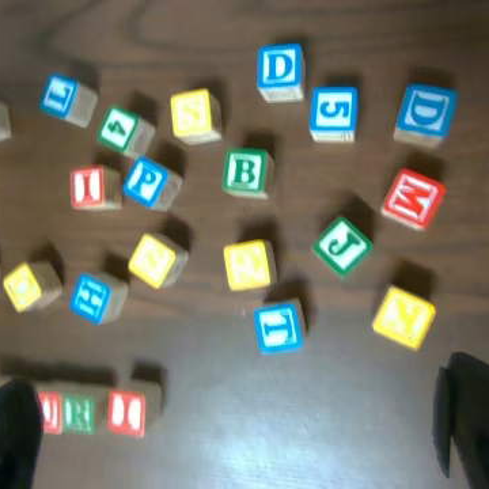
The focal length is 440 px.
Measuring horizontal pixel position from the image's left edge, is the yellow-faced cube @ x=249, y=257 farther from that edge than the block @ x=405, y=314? no
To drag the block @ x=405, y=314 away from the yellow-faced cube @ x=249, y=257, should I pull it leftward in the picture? no
